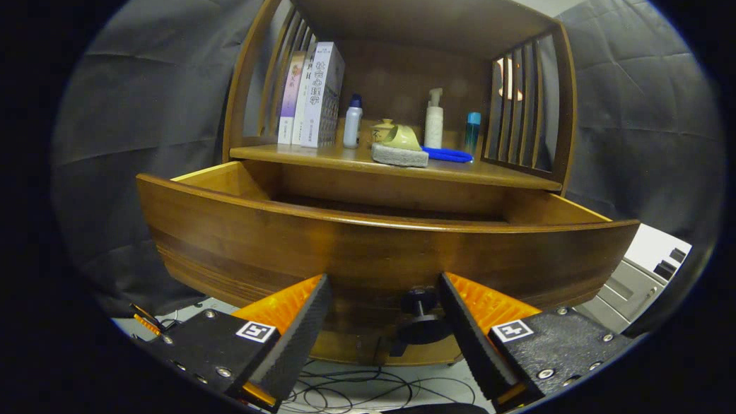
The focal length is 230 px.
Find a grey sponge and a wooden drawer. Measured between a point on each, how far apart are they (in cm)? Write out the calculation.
Grey sponge: at (398, 157), depth ≈ 30.1 cm
Wooden drawer: at (260, 224), depth ≈ 13.8 cm
Gap in the image plane ≈ 12.3 cm
Depth gap = 30.1 - 13.8 = 16.3 cm
Distance = √(gap in the image plane² + depth gap²) = √(12.3² + 16.3²) = 20.4 cm
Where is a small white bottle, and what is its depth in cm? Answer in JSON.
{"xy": [354, 112], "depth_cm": 49.1}
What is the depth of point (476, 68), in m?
0.596
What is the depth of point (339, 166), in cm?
29.5
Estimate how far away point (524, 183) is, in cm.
30.9
